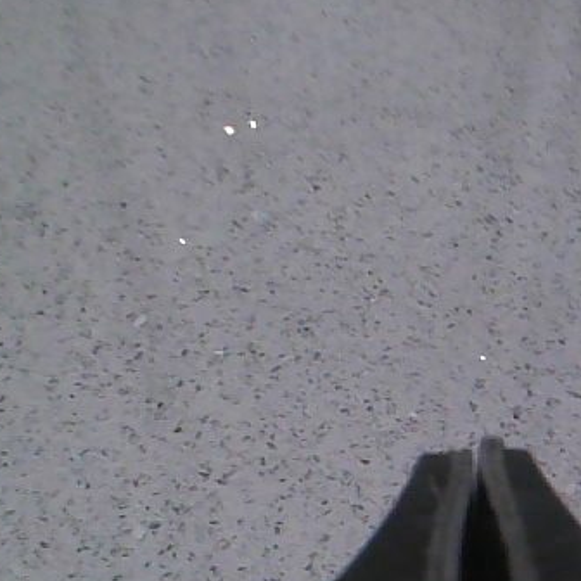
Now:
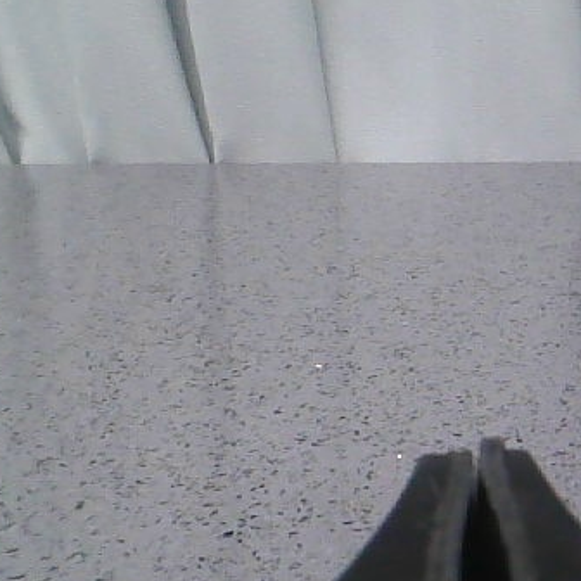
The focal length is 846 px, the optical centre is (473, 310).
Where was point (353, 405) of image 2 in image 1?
[257, 418]
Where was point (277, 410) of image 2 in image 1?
[177, 428]
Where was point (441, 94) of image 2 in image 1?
out of view
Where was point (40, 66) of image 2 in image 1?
out of view
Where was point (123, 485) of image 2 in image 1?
[26, 553]
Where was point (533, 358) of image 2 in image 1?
[444, 334]
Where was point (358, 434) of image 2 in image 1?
[265, 466]
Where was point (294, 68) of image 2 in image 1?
out of view
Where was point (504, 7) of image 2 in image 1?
out of view
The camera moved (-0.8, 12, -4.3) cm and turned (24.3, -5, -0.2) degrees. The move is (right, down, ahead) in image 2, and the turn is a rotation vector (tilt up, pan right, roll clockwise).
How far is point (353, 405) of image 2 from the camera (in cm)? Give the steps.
Match in image 1: (257, 418)
Lens distortion: small
Corrected for the turn = (257, 418) rotated by (-24.3, 5, 0.2) degrees = (306, 822)
Shift in y = 822 - 405 = 417 px
Pixels from centre = 822 - 310 = 512 px
Depth = (focal length * move down - pixels from centre * move ahead) / shift = (846 * 12 - 512 * (-4.3)) / 417 = (10152 - (-2201.6)) / 417 = 12353.6 / 417 = 29.6 cm
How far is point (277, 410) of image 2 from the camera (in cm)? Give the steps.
Match in image 1: (177, 428)
Lens distortion: small
Corrected for the turn = (177, 428) rotated by (-24.3, 5, 0.2) degrees = (216, 832)
Shift in y = 832 - 410 = 422 px
Pixels from centre = 832 - 310 = 522 px
Depth = (focal length * move down - pixels from centre * move ahead) / shift = (846 * 12 - 522 * (-4.3)) / 422 = (10152 - (-2244.6)) / 422 = 12396.6 / 422 = 29.4 cm
